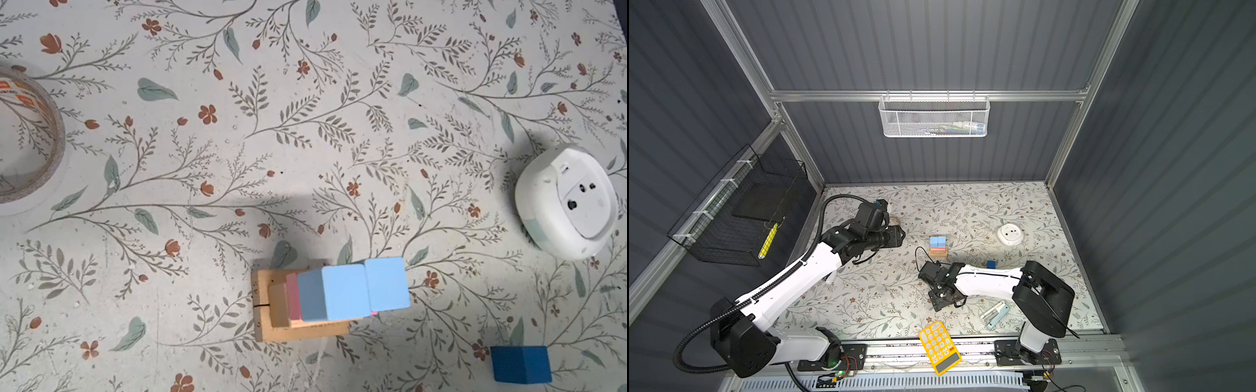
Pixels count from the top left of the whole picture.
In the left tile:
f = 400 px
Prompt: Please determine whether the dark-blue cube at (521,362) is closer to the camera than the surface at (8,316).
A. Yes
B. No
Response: B. No

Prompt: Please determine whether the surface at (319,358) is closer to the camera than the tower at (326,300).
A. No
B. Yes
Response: A. No

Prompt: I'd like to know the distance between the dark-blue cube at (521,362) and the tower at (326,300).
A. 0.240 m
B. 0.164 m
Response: A. 0.240 m

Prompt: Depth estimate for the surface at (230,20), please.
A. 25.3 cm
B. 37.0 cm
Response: B. 37.0 cm

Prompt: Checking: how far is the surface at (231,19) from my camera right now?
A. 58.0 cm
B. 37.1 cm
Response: B. 37.1 cm

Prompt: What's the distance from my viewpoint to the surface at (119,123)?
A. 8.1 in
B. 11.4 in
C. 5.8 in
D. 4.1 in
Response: B. 11.4 in

